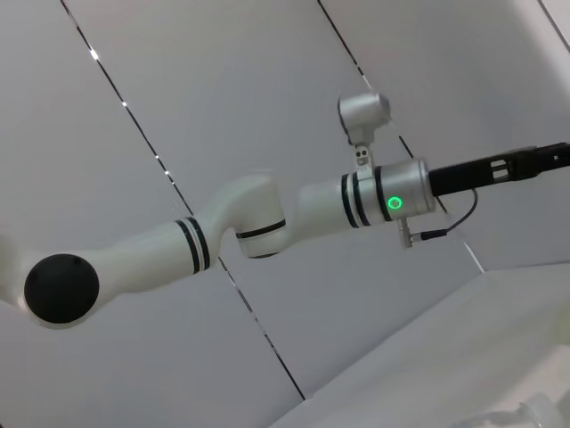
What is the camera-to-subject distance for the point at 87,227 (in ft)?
2.914

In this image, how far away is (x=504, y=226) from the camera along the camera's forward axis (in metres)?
0.902

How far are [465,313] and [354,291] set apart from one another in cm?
20.1

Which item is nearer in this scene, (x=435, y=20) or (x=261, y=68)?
(x=435, y=20)

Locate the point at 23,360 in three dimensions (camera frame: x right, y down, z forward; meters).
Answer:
(-0.416, 0.226, 0.847)

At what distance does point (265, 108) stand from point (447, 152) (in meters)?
0.327

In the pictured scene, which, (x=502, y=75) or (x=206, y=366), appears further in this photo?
(x=206, y=366)

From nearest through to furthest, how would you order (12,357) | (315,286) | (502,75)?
(502,75), (12,357), (315,286)

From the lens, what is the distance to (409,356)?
0.820 meters

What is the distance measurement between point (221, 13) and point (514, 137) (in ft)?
1.763

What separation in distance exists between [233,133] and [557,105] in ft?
1.679

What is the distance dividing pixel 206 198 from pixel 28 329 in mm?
347

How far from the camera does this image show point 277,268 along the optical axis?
95.6cm

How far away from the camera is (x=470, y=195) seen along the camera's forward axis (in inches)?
36.88

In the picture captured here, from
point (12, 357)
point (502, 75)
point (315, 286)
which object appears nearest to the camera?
point (502, 75)

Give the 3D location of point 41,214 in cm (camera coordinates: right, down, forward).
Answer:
(-40.0, -0.1, 87.3)

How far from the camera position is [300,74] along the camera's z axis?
38.71 inches

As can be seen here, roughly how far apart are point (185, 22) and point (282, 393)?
2.182ft

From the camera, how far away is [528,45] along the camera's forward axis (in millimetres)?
676

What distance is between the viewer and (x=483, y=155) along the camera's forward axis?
2.798 feet

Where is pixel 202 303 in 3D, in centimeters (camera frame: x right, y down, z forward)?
(-15.1, 15.1, 92.3)

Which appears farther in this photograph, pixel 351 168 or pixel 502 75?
pixel 351 168

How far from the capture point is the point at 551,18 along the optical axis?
0.630 meters
